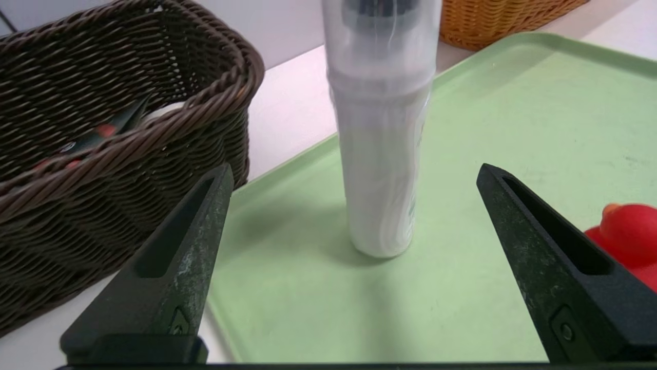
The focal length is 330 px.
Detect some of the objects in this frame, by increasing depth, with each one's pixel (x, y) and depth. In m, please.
- clear plastic bottle: [381, 54]; 0.107 m
- red toy: [628, 232]; 0.148 m
- dark brown wicker basket: [67, 224]; 0.161 m
- green tray: [576, 122]; 0.249 m

